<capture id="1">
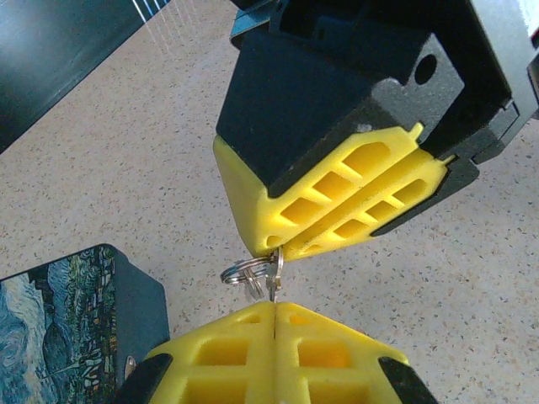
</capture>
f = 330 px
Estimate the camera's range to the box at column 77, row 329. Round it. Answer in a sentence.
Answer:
The box at column 77, row 329 lies at roughly 7 inches from the camera.
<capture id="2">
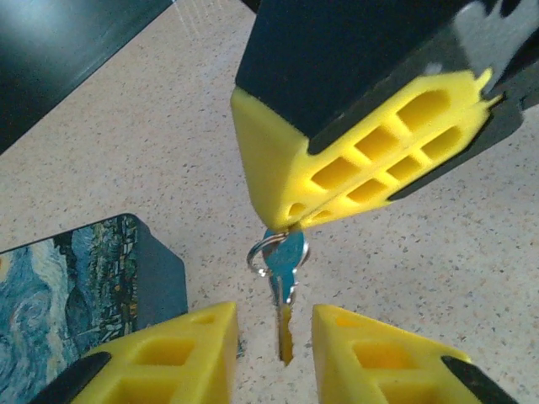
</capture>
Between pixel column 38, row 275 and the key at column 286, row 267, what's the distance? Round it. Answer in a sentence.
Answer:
distance from pixel column 38, row 275 to the key at column 286, row 267 is roughly 8 inches
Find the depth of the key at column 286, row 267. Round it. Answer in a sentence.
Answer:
Measured from the camera, the key at column 286, row 267 is 4 inches away.
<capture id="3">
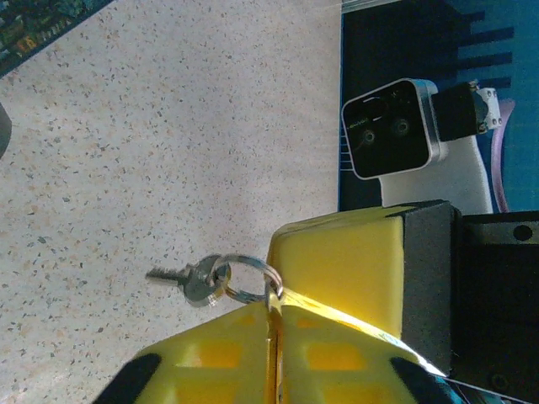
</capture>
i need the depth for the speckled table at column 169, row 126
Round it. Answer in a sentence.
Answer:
The estimated depth of the speckled table at column 169, row 126 from the camera is 10 inches.
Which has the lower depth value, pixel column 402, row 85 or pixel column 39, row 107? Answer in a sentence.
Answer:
For pixel column 402, row 85 versus pixel column 39, row 107, closer to the camera is pixel column 402, row 85.
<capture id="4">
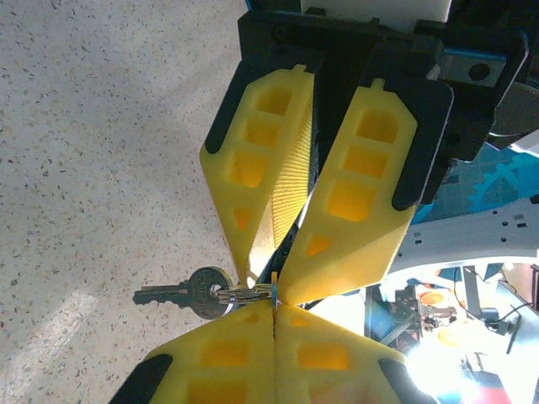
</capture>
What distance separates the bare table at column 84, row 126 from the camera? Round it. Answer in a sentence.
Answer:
In camera coordinates, the bare table at column 84, row 126 has a depth of 10 inches.
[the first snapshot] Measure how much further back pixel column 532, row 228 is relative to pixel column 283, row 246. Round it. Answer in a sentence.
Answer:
Seen from the camera, pixel column 532, row 228 lies further off than pixel column 283, row 246 by about 5 inches.
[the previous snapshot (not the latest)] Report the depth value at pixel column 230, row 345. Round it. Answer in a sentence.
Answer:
The range from the camera to pixel column 230, row 345 is 3 inches.
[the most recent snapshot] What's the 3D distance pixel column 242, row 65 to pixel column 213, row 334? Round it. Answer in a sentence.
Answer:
Pixel column 242, row 65 and pixel column 213, row 334 are 3 inches apart.
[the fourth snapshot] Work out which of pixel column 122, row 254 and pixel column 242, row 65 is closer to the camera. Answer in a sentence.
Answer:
Of pixel column 122, row 254 and pixel column 242, row 65, the lower depth value goes to pixel column 242, row 65.
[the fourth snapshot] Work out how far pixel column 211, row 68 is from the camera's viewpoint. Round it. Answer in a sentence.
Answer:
From where the picture was taken, pixel column 211, row 68 is about 17 inches away.
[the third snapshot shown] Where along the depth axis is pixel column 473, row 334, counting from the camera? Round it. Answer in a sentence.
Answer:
Looking through the camera, pixel column 473, row 334 is about 5 inches away.
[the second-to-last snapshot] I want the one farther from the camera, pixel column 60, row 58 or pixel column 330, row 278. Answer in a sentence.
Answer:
Of pixel column 60, row 58 and pixel column 330, row 278, the one with the larger depth is pixel column 60, row 58.
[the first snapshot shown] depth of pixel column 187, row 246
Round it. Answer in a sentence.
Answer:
The picture puts pixel column 187, row 246 at a depth of 12 inches.
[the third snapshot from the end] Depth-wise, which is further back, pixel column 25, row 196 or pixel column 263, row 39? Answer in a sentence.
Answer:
Between pixel column 25, row 196 and pixel column 263, row 39, the greater distance from the camera belongs to pixel column 25, row 196.
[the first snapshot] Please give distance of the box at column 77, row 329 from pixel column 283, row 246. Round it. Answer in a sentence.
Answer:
As the crow flies, the box at column 77, row 329 to pixel column 283, row 246 is 6 inches.
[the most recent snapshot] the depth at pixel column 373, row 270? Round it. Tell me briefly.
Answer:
Pixel column 373, row 270 sits 3 inches from the camera.
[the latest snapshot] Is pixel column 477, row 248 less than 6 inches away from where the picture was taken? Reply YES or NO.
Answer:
NO
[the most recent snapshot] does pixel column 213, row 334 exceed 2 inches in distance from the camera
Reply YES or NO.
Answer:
YES
